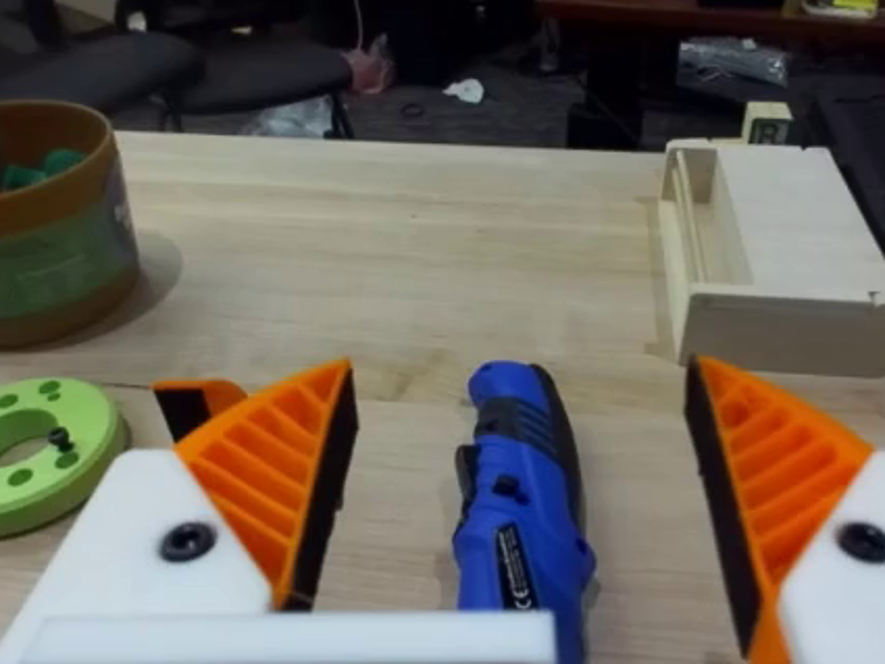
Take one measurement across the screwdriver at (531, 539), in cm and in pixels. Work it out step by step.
Physical span ≈ 5.4 cm
Endpoints: (452, 539), (588, 539)
Apparent span = 588 − 452 = 136 px
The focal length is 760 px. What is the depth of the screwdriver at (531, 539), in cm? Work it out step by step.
Depth = focal length × physical span ÷ apparent span = 760 × 5.4 ÷ 136 = 30.2 cm
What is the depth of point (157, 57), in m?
1.86
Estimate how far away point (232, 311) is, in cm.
46.8
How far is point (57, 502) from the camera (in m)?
0.34
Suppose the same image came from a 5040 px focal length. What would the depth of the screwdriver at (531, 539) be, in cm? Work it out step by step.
Depth = focal length × physical span ÷ apparent span = 5040 × 5.4 ÷ 136 = 200.1 cm
